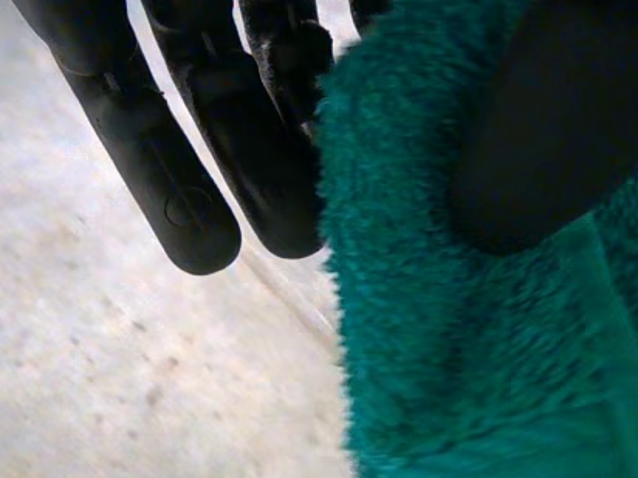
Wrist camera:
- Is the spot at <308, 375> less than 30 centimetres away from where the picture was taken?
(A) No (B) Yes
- A
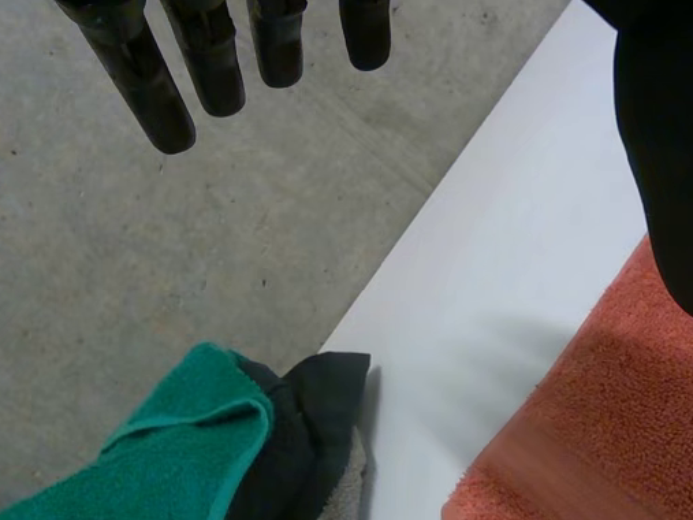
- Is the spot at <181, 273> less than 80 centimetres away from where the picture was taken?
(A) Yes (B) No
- A
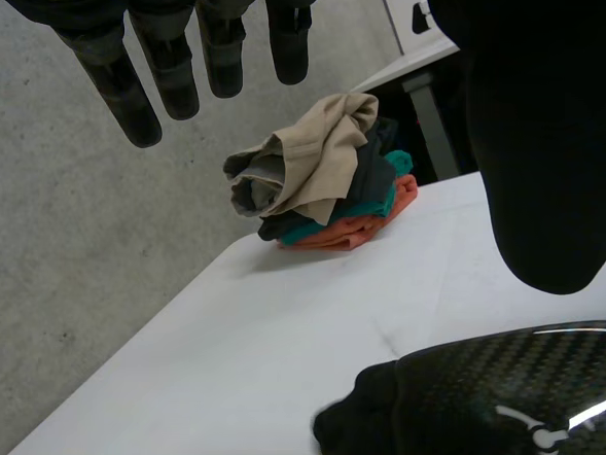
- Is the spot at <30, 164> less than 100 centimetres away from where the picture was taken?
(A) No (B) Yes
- B
